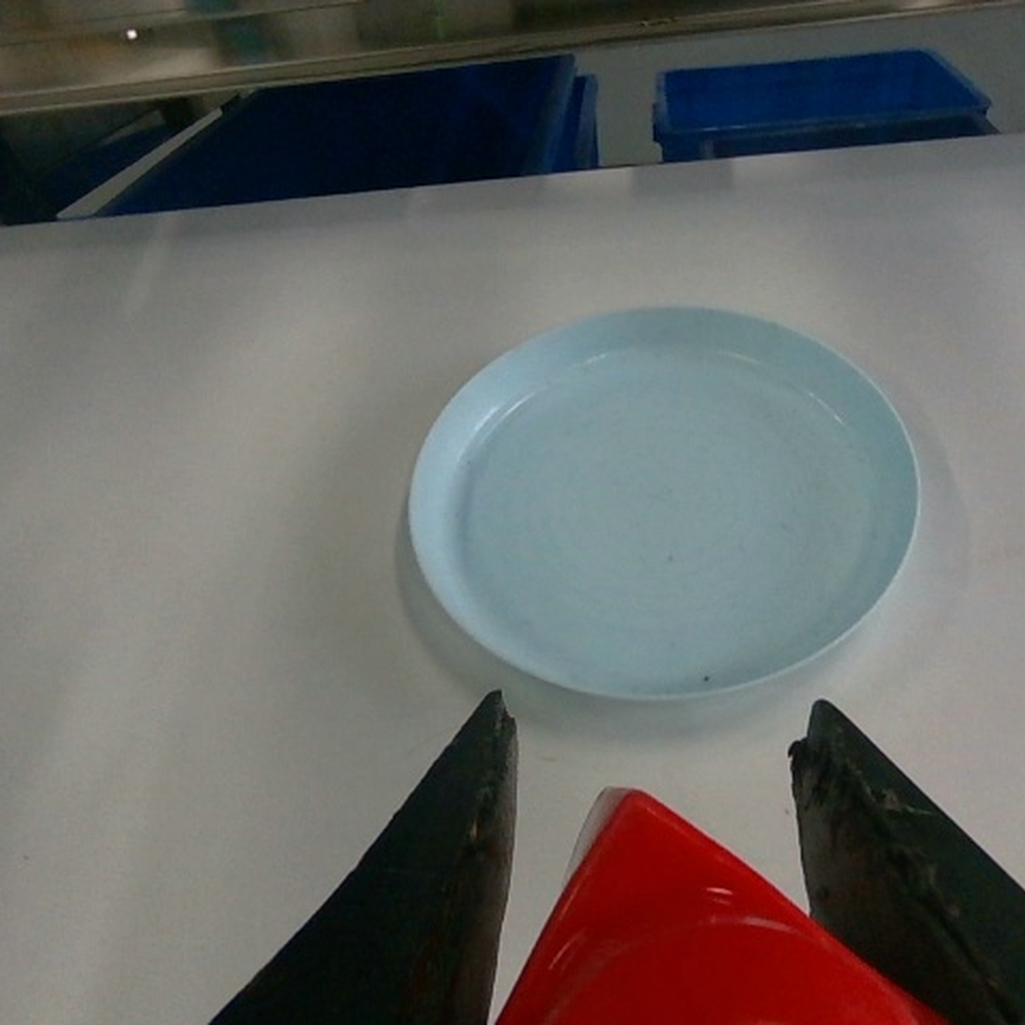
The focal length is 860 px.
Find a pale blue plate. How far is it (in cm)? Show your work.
Location: (663, 500)
Opposite edges: (411, 502), (917, 502)
Span in the image = 917 - 411 = 506 px
Real span ~ 18.6 cm
Depth = focal length * real span / span in the image = 860 * 18.6 / 506 = 31.6 cm
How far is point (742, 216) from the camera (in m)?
0.448
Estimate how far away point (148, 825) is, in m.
0.280
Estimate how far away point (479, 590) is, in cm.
31.2
